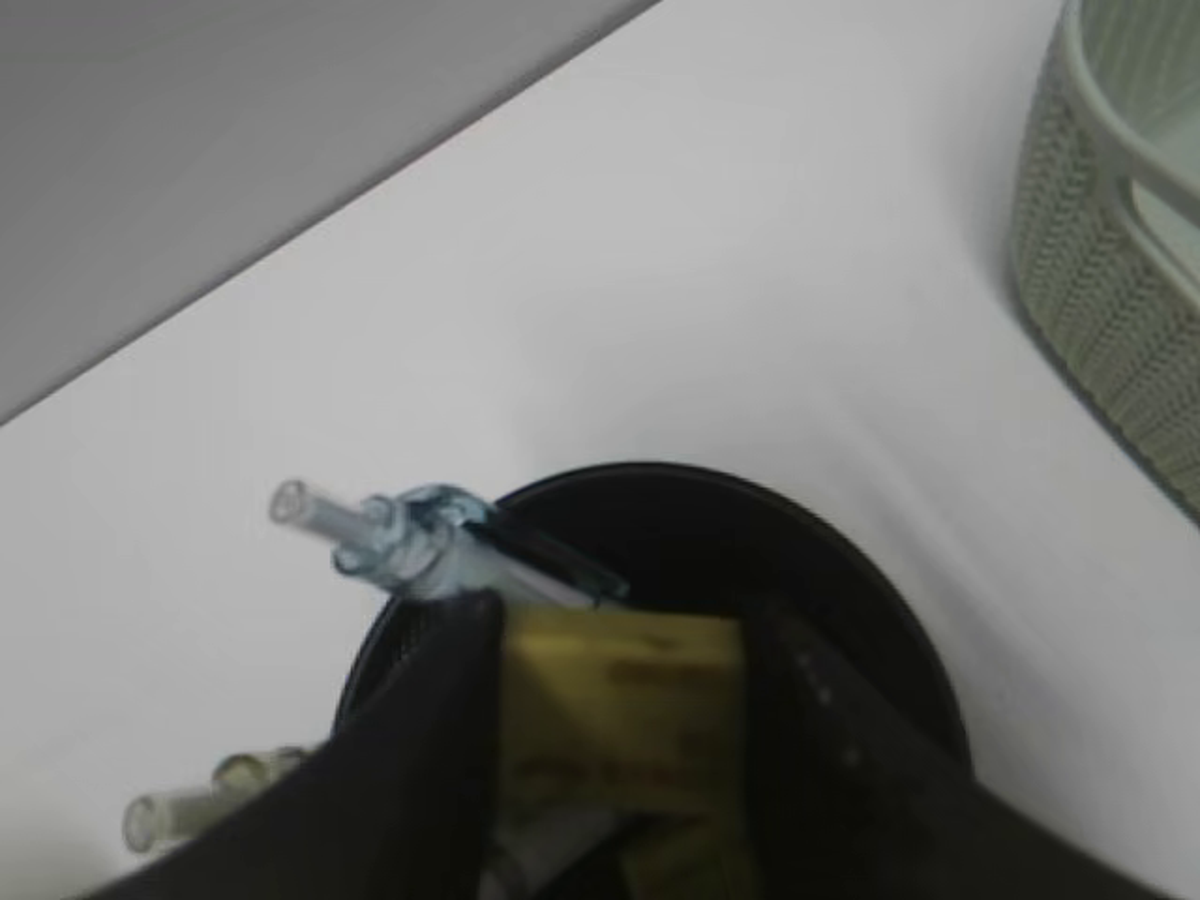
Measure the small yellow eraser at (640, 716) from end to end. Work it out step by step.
Physical span ≈ 2.8 cm
Opposite edges: (500, 709), (740, 722)
Span in pixels = √((740 - 500)² + (722 - 709)²) = 240 px
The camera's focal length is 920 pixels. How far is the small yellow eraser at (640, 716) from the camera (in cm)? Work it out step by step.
Depth = focal length × physical span / span in pixels = 920 × 2.8 / 240 = 10.7 cm
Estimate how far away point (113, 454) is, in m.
0.260
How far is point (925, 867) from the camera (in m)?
0.064
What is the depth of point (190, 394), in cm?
26.4
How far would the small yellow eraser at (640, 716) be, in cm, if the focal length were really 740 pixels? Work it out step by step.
Depth = focal length × physical span / span in pixels = 740 × 2.8 / 240 = 8.6 cm
